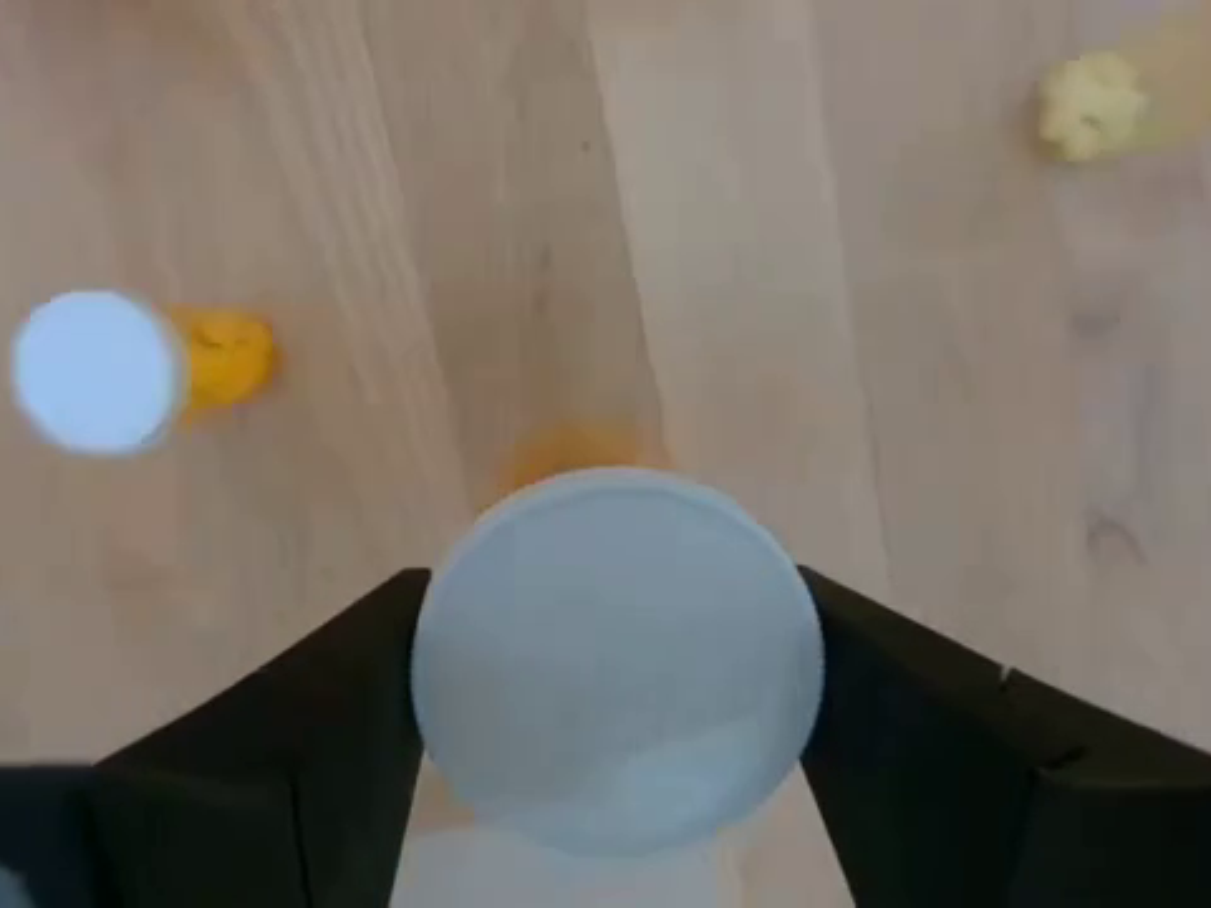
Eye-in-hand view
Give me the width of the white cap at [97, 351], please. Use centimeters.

2.7

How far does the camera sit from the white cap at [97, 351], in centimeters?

12.8

